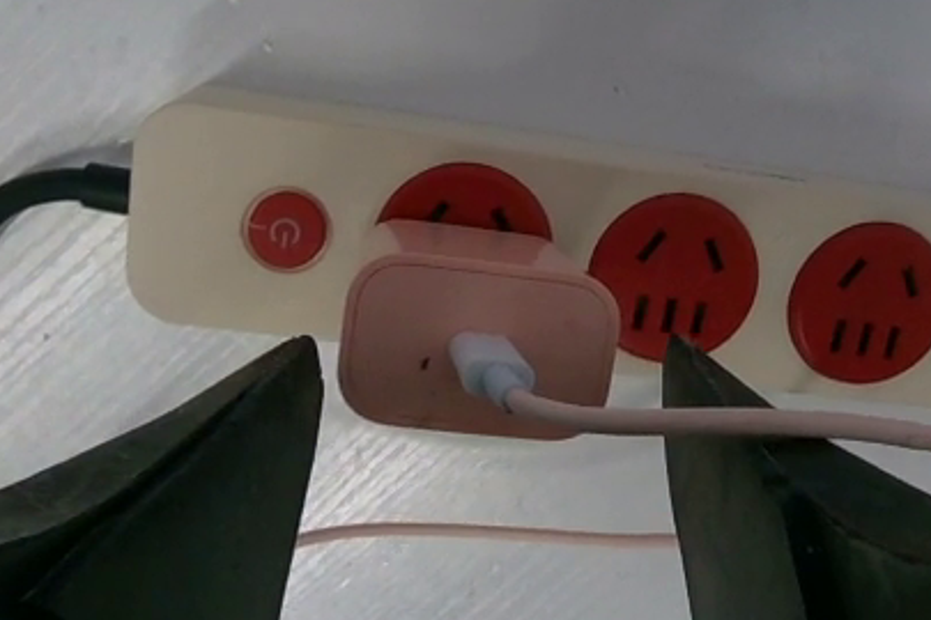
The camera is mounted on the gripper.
A tool is carried from the beige power strip at (221, 150) straight over to the plug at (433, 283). Does it head left or right in the picture?
right
After rotating the frame by 180°, which direction from the cream power strip at (814, 283), left or right, would you look to find the plug?
right
Which half, bottom or top, does the cream power strip at (814, 283) occupy after the frame is given a three-quarter turn clockwise?
top
If y coordinates were measured upward from the bottom edge of the photo, which of the beige power strip at (221, 150) or the plug would have the smaller y?
the plug
If I add a logo on one half, which half keeps it off the beige power strip at (221, 150), left or right?
right
